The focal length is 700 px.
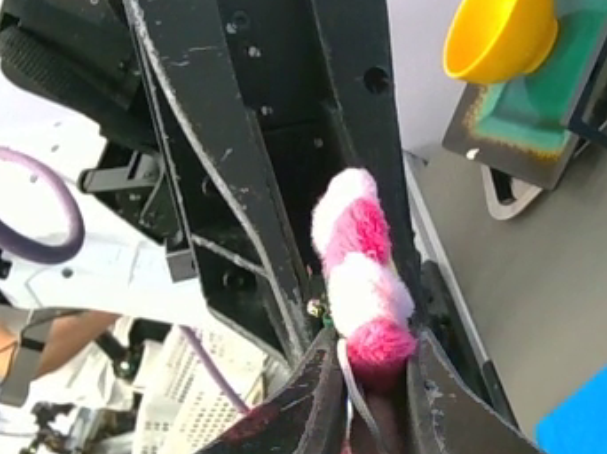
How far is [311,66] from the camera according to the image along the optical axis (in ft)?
0.657

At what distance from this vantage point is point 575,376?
40.8 centimetres

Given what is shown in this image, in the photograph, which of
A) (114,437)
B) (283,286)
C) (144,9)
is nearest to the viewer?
(283,286)

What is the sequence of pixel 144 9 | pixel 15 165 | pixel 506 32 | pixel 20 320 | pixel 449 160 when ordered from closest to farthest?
pixel 144 9
pixel 15 165
pixel 506 32
pixel 449 160
pixel 20 320

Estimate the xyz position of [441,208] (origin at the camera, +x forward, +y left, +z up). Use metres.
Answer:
(0.666, -0.134, 0.018)

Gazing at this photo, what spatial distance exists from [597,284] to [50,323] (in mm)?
699

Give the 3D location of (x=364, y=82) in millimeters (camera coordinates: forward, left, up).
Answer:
(191, -17, 39)

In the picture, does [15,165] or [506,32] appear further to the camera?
[506,32]

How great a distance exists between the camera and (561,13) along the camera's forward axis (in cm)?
54.4

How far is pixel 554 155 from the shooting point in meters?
0.477

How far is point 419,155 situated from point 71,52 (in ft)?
1.940

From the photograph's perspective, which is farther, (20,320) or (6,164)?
(20,320)

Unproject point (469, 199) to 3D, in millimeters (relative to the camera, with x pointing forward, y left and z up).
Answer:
(617, -150, 25)

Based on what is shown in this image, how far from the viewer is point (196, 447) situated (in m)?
0.973

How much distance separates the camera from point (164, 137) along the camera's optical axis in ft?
0.678

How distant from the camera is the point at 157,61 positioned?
0.185m

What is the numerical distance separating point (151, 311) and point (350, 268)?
407mm

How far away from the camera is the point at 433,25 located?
0.735 meters

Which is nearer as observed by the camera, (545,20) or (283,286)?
(283,286)

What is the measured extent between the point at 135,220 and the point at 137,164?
0.118 ft

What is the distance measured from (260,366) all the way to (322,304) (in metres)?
0.769

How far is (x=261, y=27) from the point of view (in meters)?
0.196

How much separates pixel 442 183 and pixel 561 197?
20.4cm
